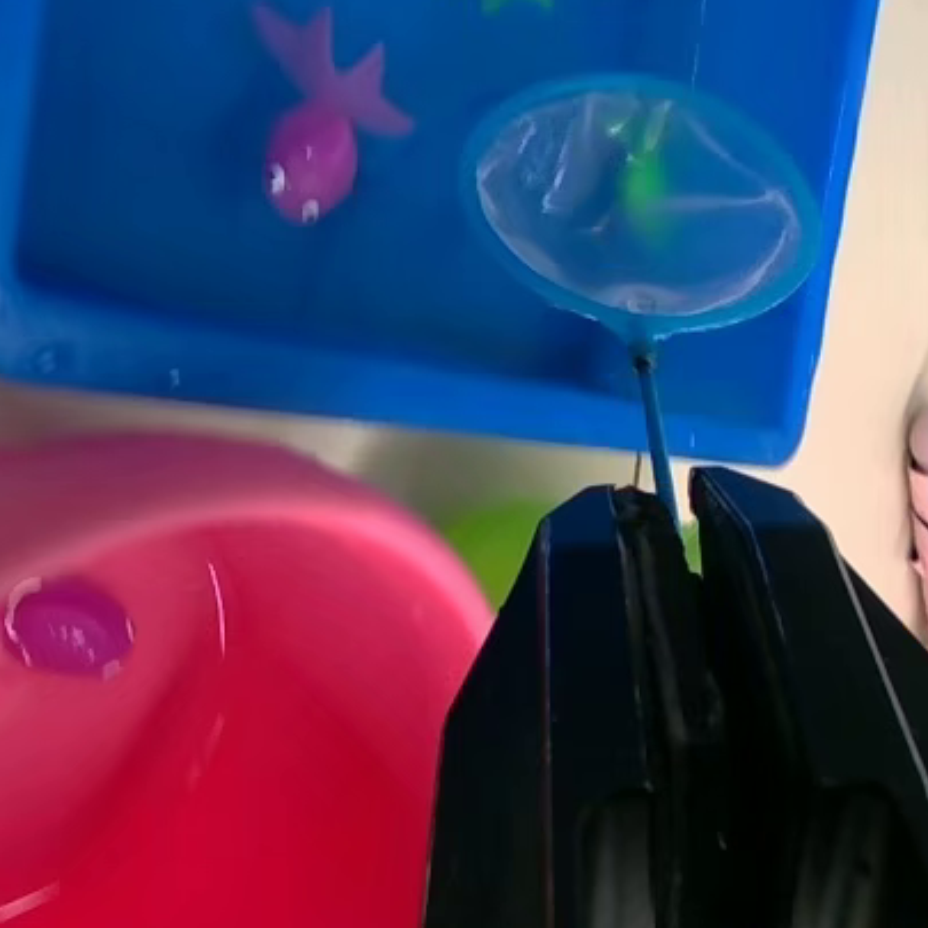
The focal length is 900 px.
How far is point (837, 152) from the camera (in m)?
0.232
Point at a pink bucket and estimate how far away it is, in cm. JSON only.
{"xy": [163, 828], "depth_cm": 17.3}
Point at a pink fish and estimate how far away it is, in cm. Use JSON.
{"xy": [310, 150], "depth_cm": 18.1}
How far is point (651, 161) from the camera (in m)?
0.192
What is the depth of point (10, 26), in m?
0.103
